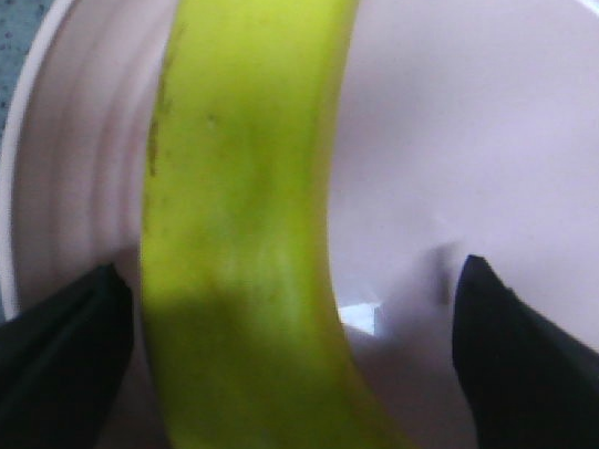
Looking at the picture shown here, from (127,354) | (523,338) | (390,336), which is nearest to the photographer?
(523,338)

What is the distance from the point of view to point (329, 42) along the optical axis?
0.346ft

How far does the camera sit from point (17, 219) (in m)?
0.114

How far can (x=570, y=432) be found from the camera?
77mm

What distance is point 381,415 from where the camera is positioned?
0.364 ft

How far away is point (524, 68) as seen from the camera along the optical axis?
15.1cm

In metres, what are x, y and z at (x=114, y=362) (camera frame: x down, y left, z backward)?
(0.026, 0.035, -0.106)

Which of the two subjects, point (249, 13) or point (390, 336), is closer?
point (249, 13)

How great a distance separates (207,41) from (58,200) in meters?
0.049

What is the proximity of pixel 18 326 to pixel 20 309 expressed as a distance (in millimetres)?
32

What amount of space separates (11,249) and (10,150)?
21 mm

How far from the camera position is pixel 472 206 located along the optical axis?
0.484 ft

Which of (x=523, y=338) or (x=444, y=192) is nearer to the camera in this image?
(x=523, y=338)

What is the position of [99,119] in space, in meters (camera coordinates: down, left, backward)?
(-0.024, 0.045, -0.122)

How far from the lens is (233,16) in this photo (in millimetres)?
101

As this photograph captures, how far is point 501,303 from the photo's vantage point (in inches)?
3.85

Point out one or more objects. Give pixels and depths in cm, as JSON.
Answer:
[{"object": "banana", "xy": [250, 228], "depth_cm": 10.0}, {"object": "plate", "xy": [483, 116], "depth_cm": 15.0}]

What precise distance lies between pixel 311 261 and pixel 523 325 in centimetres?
3.8
